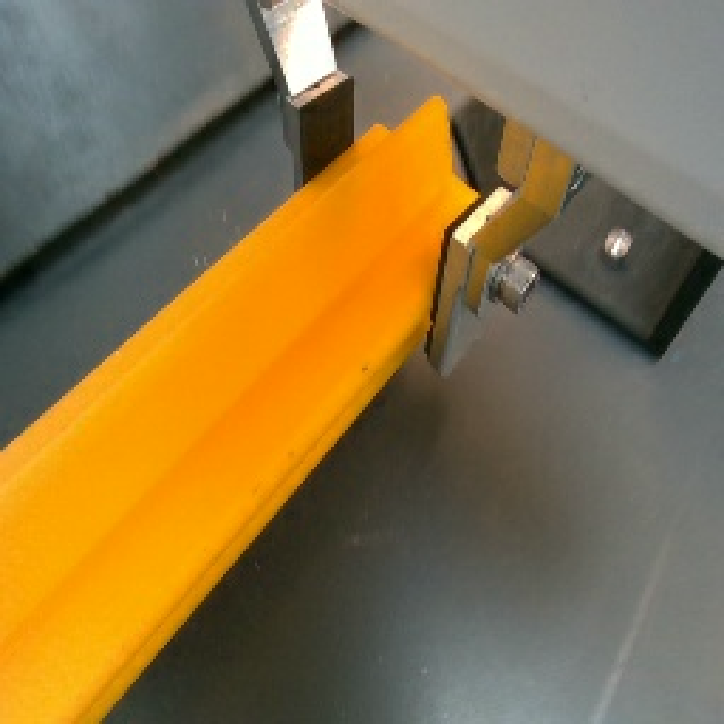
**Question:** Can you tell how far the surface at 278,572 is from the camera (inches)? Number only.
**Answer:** 5.6

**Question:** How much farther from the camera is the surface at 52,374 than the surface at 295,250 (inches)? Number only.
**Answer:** 2.3

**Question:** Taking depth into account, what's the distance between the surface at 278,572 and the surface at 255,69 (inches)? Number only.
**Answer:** 8.3

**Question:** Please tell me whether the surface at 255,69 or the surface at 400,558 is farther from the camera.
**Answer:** surface at 255,69

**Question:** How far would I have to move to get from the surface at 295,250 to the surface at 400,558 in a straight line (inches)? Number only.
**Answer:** 3.1

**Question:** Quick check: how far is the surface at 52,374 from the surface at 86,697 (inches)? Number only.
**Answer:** 4.7

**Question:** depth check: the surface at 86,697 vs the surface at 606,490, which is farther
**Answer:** surface at 606,490

